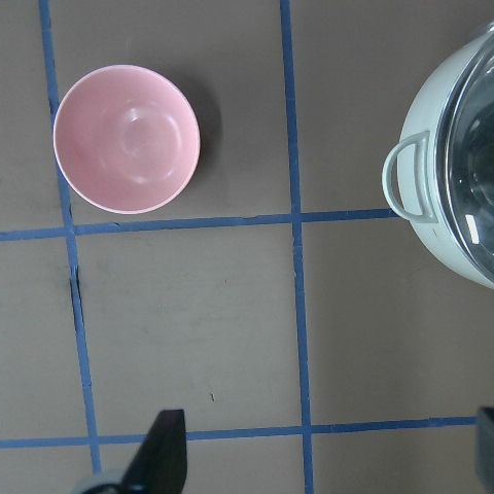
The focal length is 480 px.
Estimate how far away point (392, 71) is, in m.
0.48
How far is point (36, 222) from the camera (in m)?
0.50
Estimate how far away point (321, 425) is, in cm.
52.9
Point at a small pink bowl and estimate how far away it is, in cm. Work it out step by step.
Pixel: (127, 129)
Opposite edges: (126, 65), (126, 213)
Apparent span = 213 − 65 = 148 px
Actual span ≈ 13.4 cm
Depth = focal length × actual span / apparent span = 480 × 13.4 / 148 = 43.5 cm
